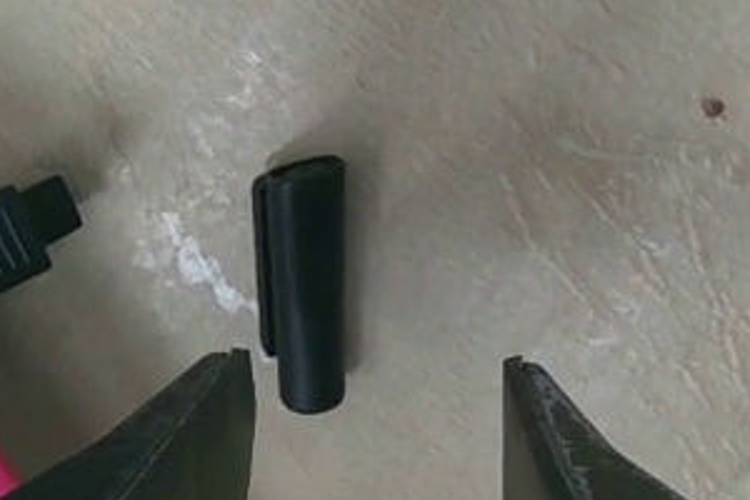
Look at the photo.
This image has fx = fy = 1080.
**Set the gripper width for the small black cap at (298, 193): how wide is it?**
Approximately 1.3 cm.

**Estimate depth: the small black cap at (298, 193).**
I'd say 15.8 cm.

